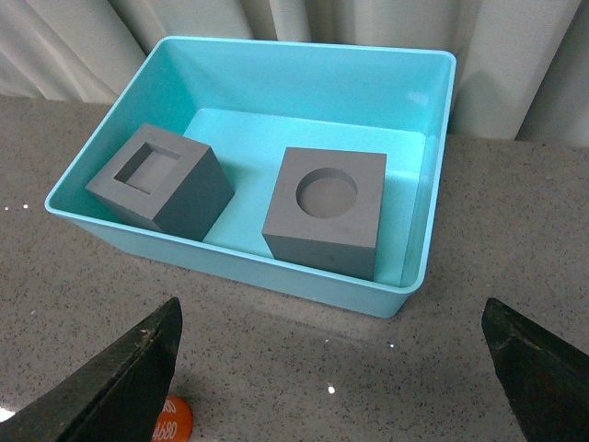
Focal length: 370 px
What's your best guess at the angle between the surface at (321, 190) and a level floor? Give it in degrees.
3
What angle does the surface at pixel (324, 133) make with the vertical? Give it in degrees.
88
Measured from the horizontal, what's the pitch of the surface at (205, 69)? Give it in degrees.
88
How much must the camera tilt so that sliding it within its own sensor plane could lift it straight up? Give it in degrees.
58
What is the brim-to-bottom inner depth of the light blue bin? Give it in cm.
9.8
